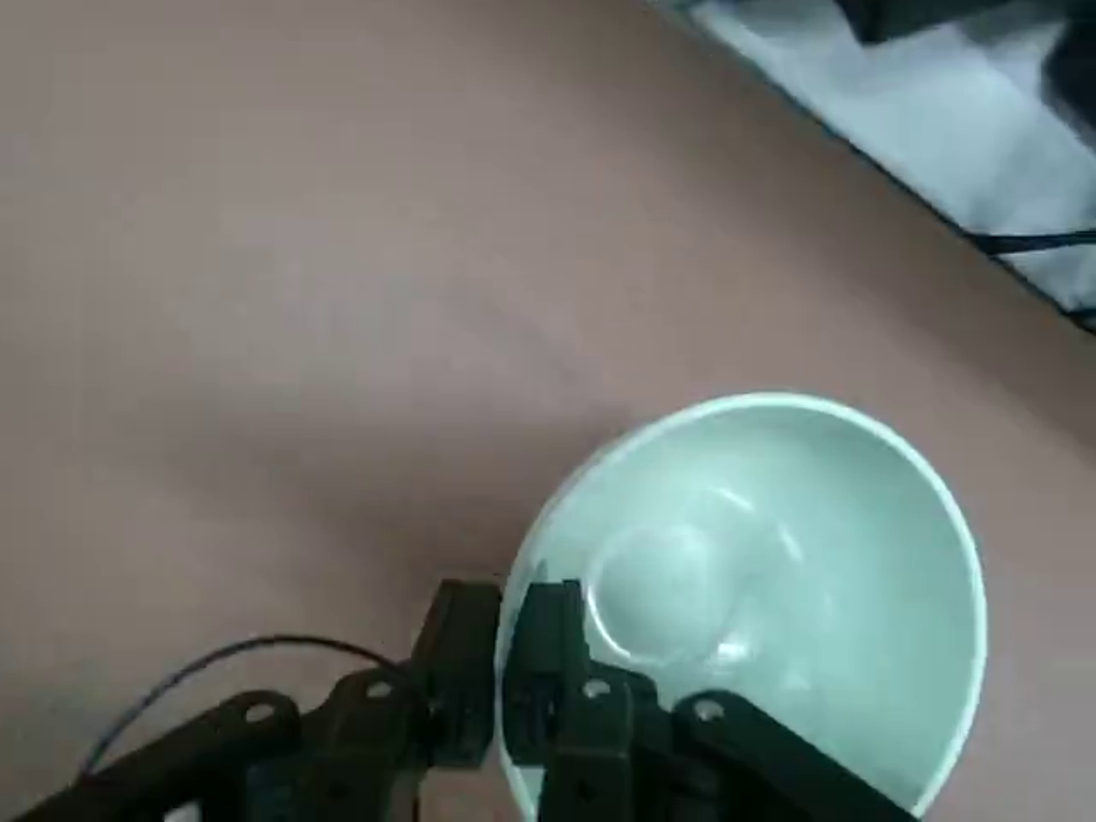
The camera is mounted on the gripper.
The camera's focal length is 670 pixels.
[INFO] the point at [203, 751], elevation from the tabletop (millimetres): 143
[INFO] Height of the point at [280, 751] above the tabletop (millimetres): 137
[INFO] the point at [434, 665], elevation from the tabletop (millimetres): 123
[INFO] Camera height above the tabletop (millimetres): 239
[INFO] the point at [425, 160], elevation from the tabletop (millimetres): 0
